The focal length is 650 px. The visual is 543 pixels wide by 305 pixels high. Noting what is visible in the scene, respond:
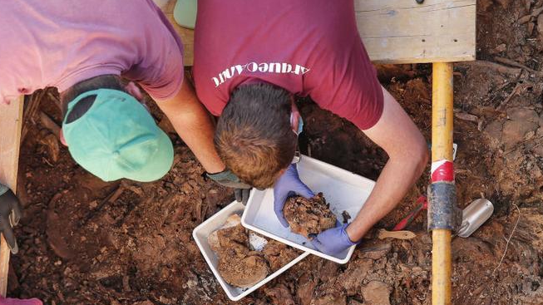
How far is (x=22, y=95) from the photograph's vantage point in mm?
3459

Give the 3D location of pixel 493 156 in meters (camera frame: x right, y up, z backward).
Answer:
(1.17, -0.02, -3.38)

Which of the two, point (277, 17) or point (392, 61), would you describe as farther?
point (392, 61)

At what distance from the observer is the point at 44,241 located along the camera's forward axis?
152 inches

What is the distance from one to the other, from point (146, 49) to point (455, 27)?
1581 millimetres

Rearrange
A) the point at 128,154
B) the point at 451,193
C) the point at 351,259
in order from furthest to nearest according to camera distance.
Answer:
the point at 351,259 > the point at 451,193 > the point at 128,154

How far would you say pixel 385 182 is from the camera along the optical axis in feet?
10.2

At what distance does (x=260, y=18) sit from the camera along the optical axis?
269cm

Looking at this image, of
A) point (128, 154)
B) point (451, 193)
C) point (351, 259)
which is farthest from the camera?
point (351, 259)

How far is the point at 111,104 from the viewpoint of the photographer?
93.7 inches

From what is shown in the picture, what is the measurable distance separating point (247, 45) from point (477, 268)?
1.64 metres

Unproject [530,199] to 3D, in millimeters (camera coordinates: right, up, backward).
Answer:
(1330, -244, -3278)

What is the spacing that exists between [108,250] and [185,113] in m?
1.17

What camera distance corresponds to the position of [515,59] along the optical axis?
3529 millimetres

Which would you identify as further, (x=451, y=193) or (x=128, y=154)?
(x=451, y=193)

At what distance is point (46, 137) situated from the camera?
3941 mm

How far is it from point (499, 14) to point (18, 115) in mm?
2682

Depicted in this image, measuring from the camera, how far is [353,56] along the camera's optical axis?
2.75m

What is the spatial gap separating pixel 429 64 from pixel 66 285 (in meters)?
2.45

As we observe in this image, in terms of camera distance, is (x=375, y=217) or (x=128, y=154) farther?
(x=375, y=217)

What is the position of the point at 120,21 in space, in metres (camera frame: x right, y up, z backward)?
(-0.57, 0.49, -2.48)

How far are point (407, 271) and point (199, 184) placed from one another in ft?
4.28

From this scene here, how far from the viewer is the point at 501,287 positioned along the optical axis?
3180 millimetres
